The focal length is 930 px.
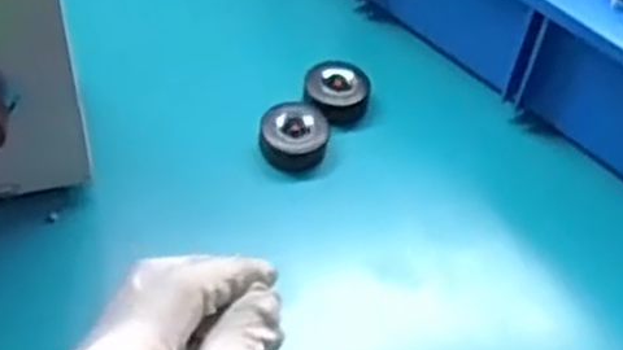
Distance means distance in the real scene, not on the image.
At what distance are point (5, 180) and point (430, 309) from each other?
8.57 inches

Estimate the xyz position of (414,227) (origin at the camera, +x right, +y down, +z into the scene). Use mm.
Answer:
(53, 27, 477)

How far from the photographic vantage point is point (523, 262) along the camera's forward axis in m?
0.472

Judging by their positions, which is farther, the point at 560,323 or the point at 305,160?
the point at 305,160

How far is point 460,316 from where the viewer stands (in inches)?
17.87

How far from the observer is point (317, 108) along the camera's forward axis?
513mm

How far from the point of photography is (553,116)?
527 mm

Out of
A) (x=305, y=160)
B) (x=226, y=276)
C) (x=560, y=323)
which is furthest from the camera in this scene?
(x=305, y=160)

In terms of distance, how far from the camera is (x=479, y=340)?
44.9 centimetres

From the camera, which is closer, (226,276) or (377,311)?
(226,276)

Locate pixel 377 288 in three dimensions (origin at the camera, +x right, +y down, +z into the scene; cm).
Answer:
(3.2, 5.6, 46.3)

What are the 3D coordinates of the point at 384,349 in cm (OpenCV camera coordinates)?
(3.5, 8.3, 44.7)

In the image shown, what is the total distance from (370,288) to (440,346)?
0.145 feet

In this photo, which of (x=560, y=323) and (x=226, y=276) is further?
(x=560, y=323)

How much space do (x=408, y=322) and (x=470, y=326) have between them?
1.17 inches

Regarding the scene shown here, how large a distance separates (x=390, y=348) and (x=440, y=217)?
2.94 inches

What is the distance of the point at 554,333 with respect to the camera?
45.1 cm

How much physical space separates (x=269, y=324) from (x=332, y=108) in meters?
0.180

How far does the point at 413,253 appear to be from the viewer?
47.0cm

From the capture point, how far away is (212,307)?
0.374 m

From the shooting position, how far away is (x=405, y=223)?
1.573 ft

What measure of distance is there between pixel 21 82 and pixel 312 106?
6.40 inches

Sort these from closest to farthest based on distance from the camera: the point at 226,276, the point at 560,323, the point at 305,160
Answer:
the point at 226,276 → the point at 560,323 → the point at 305,160
